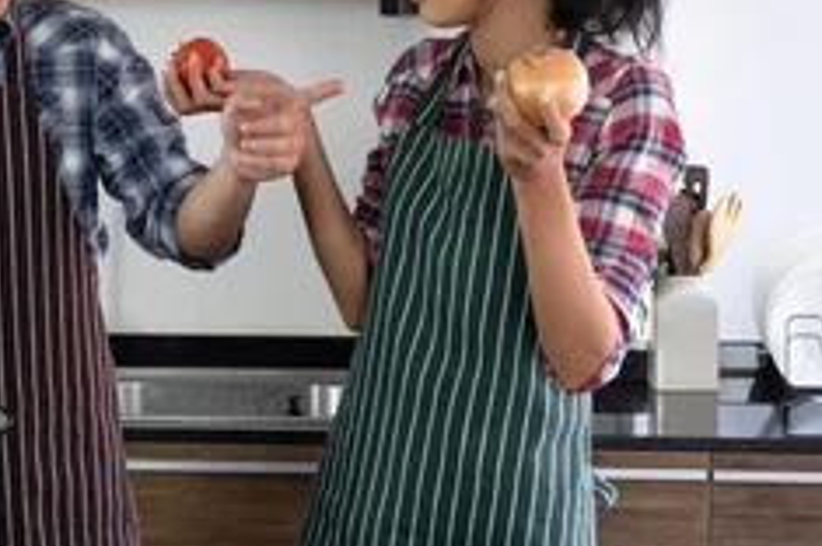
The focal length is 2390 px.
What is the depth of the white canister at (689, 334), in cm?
407.8
